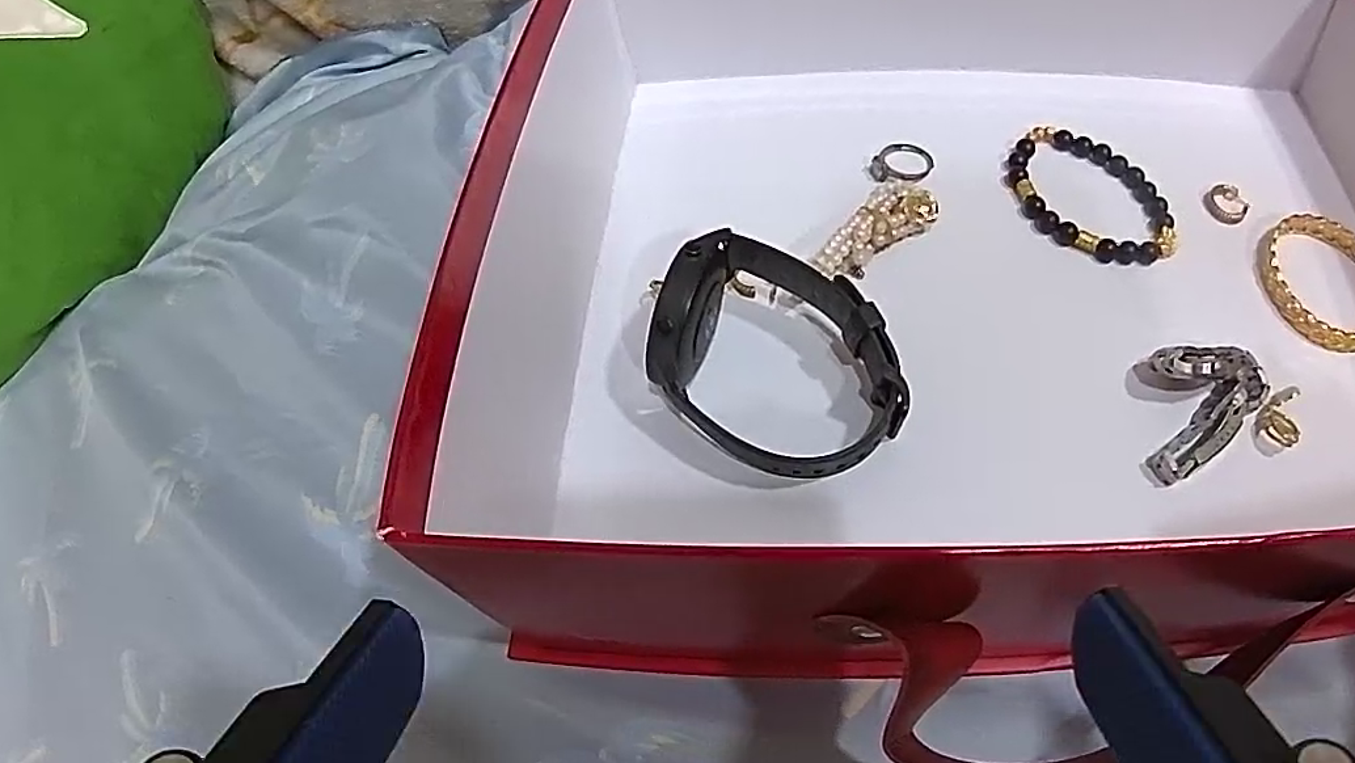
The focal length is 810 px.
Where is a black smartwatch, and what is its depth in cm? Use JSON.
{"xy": [692, 290], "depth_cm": 22.6}
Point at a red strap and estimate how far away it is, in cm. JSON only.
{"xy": [940, 657], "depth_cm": 15.6}
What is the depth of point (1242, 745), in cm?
6.7
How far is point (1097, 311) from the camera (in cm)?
25.6
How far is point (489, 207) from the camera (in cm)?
20.2
